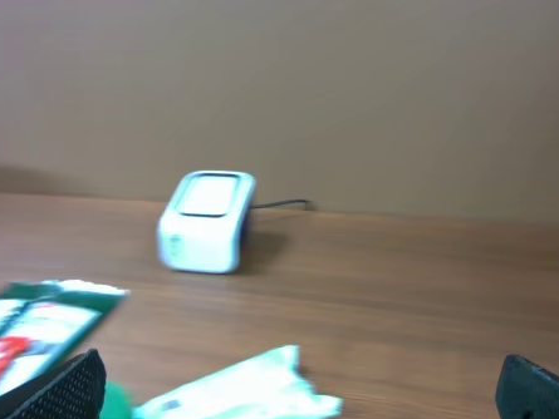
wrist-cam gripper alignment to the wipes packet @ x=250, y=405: 3 centimeters left and 15 centimeters down
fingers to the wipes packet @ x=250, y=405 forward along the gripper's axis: 12 centimeters
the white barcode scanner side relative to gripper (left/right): left
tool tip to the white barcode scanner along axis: 35 centimeters
